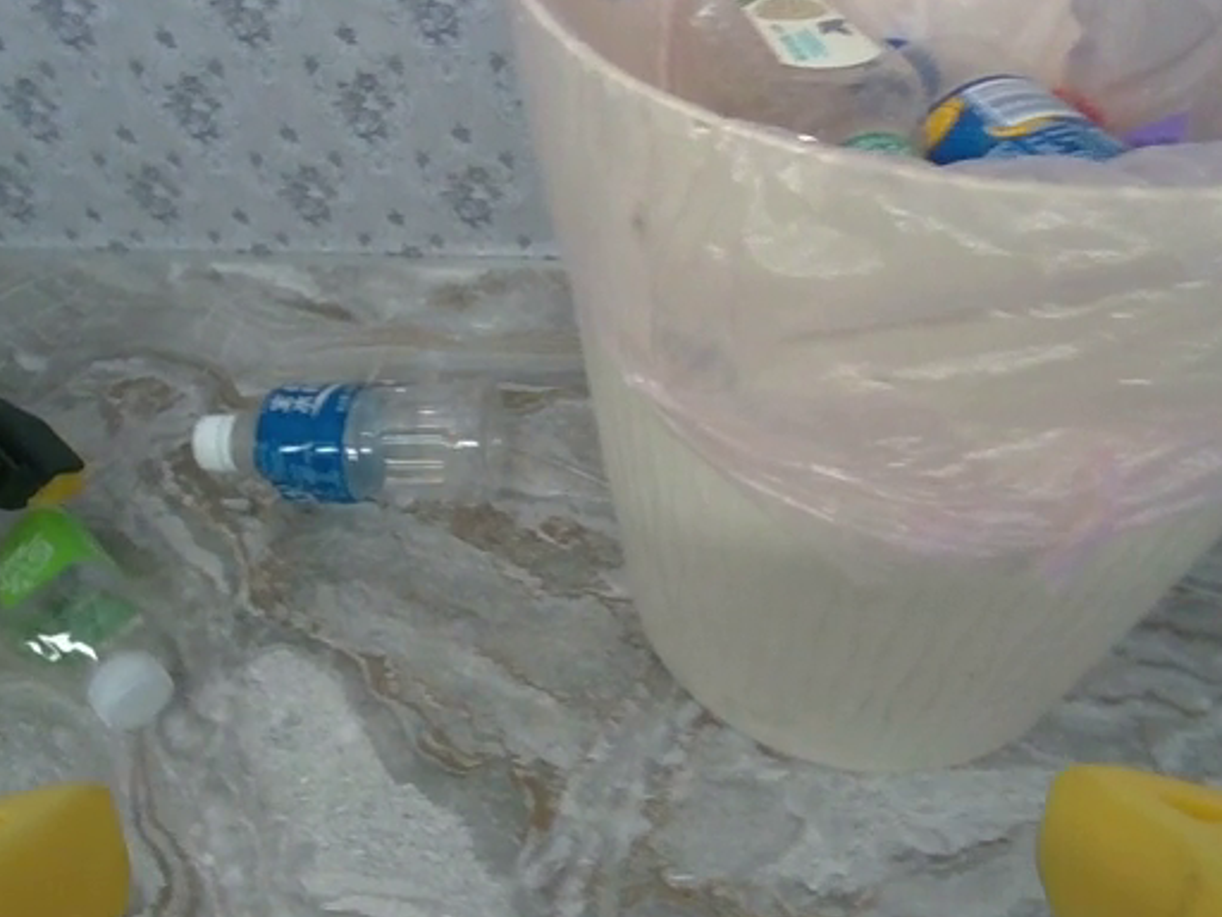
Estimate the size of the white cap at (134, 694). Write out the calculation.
Actual span: about 3.5 cm
Opposite edges: (102, 662), (156, 716)
Apparent span = sqrt((156 - 102)^2 + (716 - 662)^2) = 76 px
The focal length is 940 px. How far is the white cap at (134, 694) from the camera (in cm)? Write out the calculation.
Depth = focal length * actual span / apparent span = 940 * 3.5 / 76 = 43.3 cm
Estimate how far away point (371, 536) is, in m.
0.490
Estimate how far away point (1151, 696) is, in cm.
40.1
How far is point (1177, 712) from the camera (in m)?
0.395
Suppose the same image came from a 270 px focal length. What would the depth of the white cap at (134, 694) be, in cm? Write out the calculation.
Depth = focal length * actual span / apparent span = 270 * 3.5 / 76 = 12.4 cm
